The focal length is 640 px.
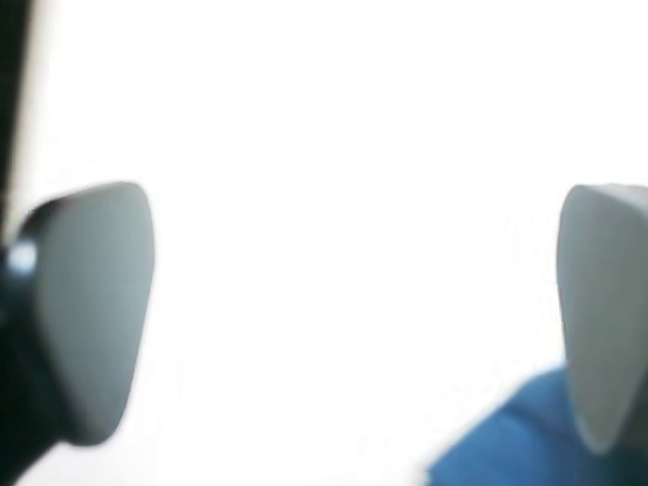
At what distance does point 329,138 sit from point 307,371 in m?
0.11

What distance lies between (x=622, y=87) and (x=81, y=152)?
28.7 cm

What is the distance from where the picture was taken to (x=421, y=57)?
0.30 meters

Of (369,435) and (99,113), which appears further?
(99,113)

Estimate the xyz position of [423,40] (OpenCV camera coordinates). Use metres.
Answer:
(0.047, -0.095, 0.299)

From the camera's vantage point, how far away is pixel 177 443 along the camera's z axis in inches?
11.68

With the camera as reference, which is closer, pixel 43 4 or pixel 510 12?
pixel 510 12

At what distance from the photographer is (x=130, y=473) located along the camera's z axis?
11.92 inches

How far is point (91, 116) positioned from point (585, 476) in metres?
0.32

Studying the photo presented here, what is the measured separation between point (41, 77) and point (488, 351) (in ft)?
1.06

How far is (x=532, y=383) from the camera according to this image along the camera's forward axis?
234mm

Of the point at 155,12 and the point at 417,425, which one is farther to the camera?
the point at 155,12

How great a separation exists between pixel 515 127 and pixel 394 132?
0.179ft

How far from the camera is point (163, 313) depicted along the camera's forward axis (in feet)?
1.05

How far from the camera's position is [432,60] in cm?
29.3

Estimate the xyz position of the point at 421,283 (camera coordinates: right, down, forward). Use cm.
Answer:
(4.1, 1.7, 26.7)

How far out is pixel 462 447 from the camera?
240 millimetres

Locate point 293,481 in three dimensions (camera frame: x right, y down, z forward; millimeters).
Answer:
(-12, 101, 267)

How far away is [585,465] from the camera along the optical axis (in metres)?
0.22

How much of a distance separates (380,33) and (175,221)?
0.14 m

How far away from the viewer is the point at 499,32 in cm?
28.3
